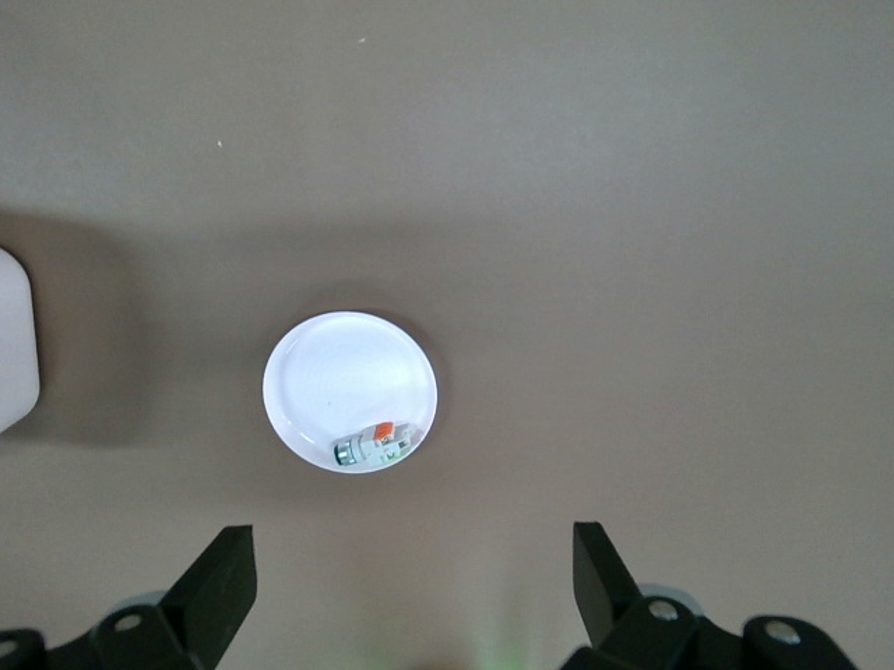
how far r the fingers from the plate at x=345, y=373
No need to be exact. It's 43 cm.
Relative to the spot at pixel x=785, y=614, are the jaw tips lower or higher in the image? The jaw tips are higher in the image.
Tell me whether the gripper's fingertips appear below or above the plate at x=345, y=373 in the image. The gripper's fingertips appear below the plate at x=345, y=373 in the image.
